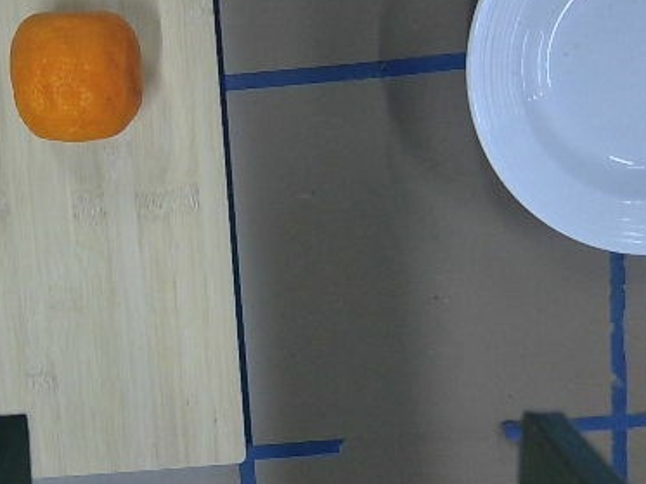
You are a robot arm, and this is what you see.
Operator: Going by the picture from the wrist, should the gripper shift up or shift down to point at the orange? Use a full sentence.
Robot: For the jaws to point directly at the orange, the camera frame direction is up.
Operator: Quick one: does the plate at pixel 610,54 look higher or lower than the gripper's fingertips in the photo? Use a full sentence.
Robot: In the photo, the plate at pixel 610,54 appears higher than the gripper's fingertips.
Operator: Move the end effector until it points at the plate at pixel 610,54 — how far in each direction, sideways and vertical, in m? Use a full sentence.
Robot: Centering the claw on the plate at pixel 610,54 means moving it 0.225 meters right and 0.075 meters up.
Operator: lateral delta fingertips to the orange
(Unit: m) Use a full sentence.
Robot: Relative to the jaws, the side-to-side position of the orange is 0.080 meters left.
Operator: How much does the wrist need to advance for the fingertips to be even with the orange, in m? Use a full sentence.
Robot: In the gripper's forward direction, the gap from the tips to the orange measures 0.252 meters.
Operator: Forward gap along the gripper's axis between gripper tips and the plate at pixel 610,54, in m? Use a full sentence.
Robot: The forward distance from the fingertips along the tool axis to the plate at pixel 610,54 is 0.328 meters.
